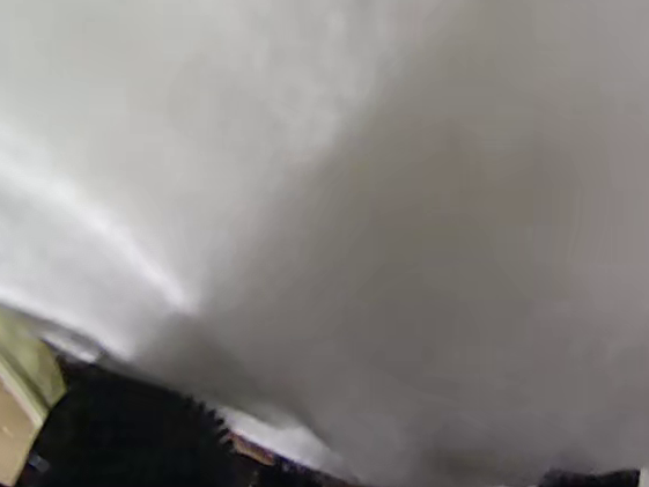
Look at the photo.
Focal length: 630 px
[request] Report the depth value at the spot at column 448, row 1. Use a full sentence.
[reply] The range from the camera to the spot at column 448, row 1 is 7.3 cm.
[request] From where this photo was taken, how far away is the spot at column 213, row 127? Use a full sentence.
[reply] The range from the camera to the spot at column 213, row 127 is 8.0 cm.
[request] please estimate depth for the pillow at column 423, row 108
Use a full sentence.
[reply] Relative to the camera, the pillow at column 423, row 108 sits at a depth of 7.7 cm.
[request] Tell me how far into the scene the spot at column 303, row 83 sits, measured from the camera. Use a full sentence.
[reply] In camera coordinates, the spot at column 303, row 83 has a depth of 7.7 cm.
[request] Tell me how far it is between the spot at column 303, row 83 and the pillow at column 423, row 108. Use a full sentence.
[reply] The direct distance between the spot at column 303, row 83 and the pillow at column 423, row 108 works out to 1.5 cm.
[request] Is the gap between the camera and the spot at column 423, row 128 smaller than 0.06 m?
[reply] No.
